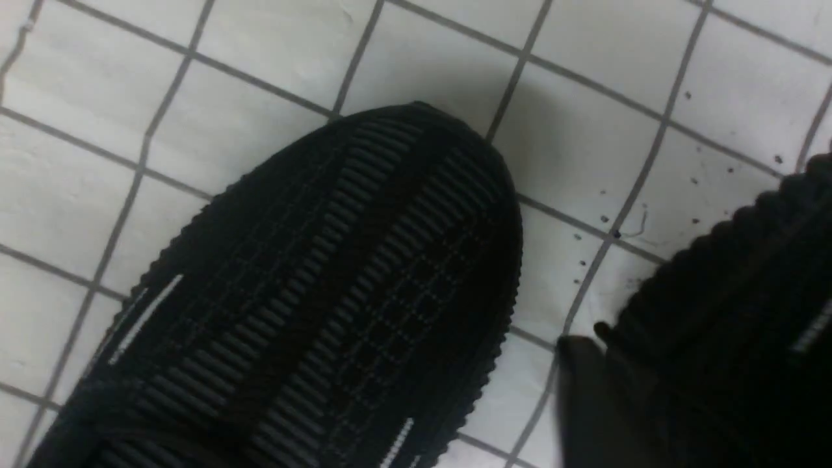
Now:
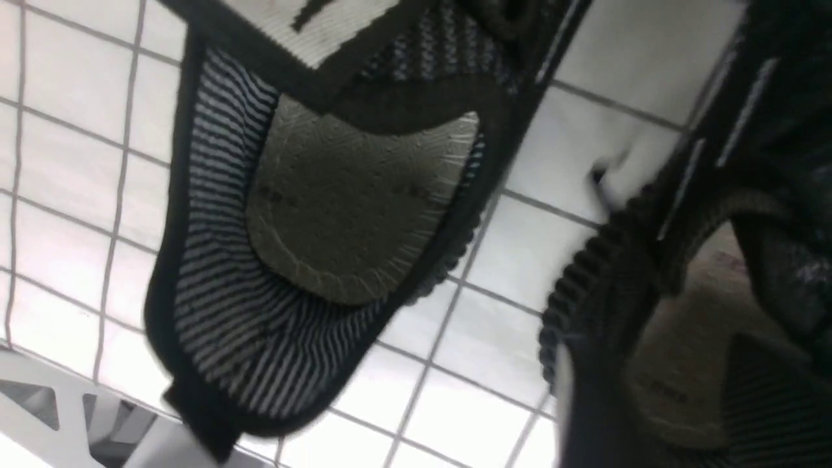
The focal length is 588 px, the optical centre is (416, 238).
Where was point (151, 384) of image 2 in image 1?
out of view
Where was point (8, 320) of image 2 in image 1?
out of view
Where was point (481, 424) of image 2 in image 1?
out of view
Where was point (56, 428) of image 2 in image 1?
out of view
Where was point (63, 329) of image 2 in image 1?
out of view
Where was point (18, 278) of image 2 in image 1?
out of view
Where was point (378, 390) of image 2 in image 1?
out of view
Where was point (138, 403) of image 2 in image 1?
out of view
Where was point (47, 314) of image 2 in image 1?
out of view
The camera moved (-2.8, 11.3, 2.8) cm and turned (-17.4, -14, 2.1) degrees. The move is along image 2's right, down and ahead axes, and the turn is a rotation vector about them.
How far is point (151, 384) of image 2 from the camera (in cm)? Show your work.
Match in image 1: out of view, so can't triangulate
Depth by eye ≈ 27.9 cm
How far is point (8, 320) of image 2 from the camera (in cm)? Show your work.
Match in image 1: out of view, so can't triangulate
Depth by eye ≈ 28.7 cm
